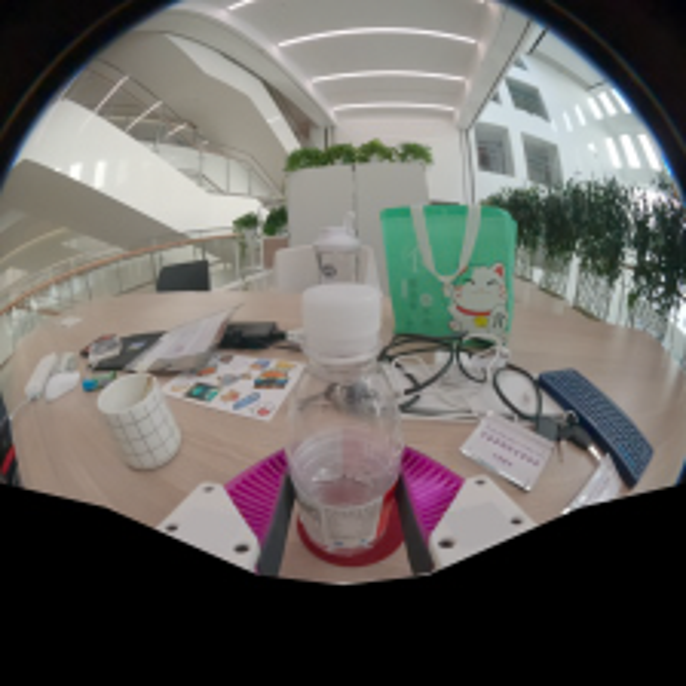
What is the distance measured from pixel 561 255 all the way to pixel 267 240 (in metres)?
3.617

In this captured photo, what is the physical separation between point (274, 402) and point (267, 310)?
45.1 centimetres

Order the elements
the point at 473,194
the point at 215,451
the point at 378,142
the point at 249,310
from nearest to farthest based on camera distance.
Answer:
the point at 215,451 → the point at 249,310 → the point at 378,142 → the point at 473,194

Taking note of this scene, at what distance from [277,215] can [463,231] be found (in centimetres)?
296.0

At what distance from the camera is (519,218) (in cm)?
292.1

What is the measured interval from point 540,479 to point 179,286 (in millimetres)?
1812

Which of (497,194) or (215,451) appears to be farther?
(497,194)

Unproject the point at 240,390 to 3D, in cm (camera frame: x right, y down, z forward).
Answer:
(-14.8, 6.9, 35.5)

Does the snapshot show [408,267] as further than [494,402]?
Yes

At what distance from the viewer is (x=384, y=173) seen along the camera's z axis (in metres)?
2.276

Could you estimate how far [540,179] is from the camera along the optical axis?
3.619 meters

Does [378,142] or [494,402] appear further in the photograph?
[378,142]

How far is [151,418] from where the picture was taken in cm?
20.0

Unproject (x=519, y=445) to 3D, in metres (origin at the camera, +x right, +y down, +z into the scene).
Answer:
(0.184, 0.110, 0.221)

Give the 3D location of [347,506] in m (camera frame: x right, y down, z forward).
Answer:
(0.001, 0.070, 0.098)

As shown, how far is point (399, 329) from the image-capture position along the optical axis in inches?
20.47

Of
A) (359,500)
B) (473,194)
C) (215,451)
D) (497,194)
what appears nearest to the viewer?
(359,500)

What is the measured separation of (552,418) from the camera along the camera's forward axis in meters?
0.251

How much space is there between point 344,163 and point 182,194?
3.049 meters

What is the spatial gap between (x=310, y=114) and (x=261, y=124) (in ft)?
4.521

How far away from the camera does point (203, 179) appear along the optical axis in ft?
12.415

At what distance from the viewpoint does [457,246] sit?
0.408 meters

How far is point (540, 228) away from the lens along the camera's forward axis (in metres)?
2.570
